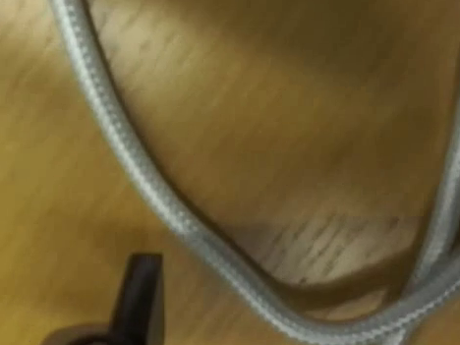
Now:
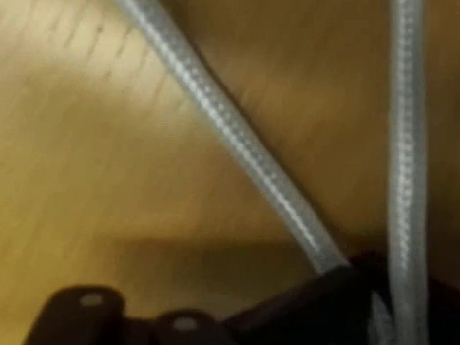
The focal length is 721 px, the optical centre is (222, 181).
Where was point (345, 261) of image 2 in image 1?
on the gripper
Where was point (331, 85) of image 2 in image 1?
[420, 78]
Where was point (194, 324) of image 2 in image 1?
on the gripper
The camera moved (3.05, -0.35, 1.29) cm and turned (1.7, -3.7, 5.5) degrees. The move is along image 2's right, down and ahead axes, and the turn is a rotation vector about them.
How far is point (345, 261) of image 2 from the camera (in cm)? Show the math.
Same point in image 1: it moves with the camera, so can't triangulate
Depth by eye: about 15.3 cm
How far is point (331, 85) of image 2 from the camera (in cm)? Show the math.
Same point in image 1: (420, 78)
Lens distortion: small
With the camera's turn undone = (420, 78) rotated by (-1.7, 3.7, -5.5) degrees = (460, 77)
Shift in x = 460 - 331 = 129 px
Pixels from centre = 460 - 222 = 238 px
Depth = (focal length * move right - pixels from centre * move ahead) / shift = (721 * 3.05 - 238 * 1.29) / 129 = (2199.05 - 307.02) / 129 = 1892.03 / 129 = 14.7 cm
